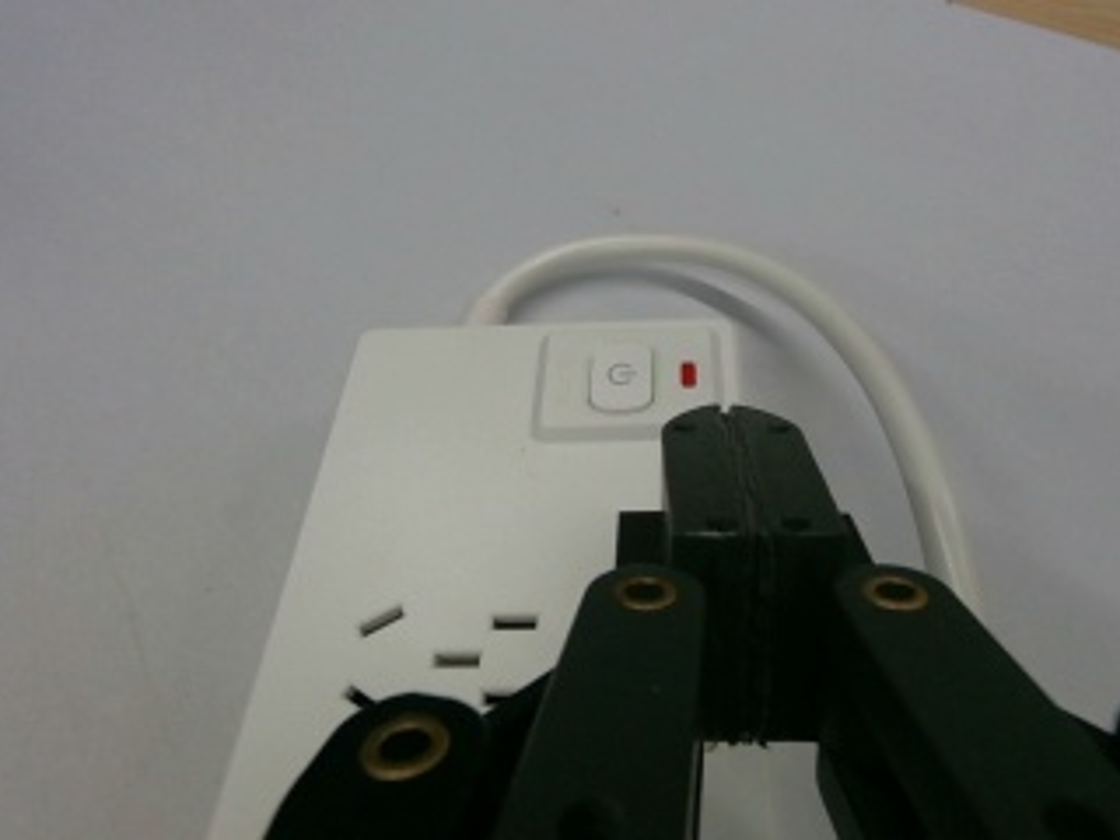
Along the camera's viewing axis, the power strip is 150 mm out.
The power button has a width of 13 mm.
